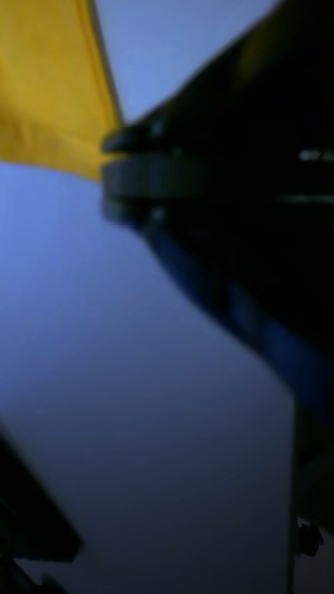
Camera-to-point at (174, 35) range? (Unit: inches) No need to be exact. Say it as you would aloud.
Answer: six inches
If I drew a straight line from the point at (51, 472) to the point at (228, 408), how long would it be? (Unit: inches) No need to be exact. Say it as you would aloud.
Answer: nine inches
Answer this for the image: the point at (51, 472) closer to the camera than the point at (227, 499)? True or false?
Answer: false
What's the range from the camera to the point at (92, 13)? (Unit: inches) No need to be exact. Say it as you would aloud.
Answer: seven inches
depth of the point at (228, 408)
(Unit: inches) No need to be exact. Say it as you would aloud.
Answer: ten inches
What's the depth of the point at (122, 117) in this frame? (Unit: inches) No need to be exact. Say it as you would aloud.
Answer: eight inches
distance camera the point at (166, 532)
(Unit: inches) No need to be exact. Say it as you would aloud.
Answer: fourteen inches
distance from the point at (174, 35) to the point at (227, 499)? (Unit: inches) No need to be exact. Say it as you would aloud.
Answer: nine inches
